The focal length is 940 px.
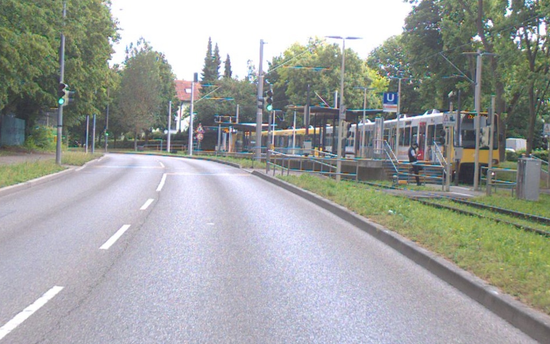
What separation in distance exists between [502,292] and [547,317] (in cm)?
106

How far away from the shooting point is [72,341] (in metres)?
6.86

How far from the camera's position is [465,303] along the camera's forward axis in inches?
335

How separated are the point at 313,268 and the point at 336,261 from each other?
0.67 metres

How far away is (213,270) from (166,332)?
129 inches

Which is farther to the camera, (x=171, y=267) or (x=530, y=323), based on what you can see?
(x=171, y=267)

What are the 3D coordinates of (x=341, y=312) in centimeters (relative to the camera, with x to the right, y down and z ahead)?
(57, 115, 812)

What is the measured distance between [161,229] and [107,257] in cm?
324

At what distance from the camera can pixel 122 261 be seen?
1107 cm

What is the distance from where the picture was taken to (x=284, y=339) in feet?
23.0

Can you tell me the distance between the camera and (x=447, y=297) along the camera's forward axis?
880cm

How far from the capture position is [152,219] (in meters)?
16.0

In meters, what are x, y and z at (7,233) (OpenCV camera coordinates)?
(-3.91, 0.86, 13.69)

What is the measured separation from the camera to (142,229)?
1456cm

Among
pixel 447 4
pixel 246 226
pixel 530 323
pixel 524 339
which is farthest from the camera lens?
pixel 447 4

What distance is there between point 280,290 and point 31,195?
1311cm

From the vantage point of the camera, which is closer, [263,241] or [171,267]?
[171,267]

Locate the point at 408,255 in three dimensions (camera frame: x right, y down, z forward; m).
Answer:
(1.67, 0.99, 11.75)

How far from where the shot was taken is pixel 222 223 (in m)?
15.6

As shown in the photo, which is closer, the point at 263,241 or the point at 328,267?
the point at 328,267

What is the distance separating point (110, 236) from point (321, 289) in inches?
200

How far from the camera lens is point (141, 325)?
24.2ft

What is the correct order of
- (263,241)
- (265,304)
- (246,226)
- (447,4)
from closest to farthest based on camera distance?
(265,304) < (263,241) < (246,226) < (447,4)
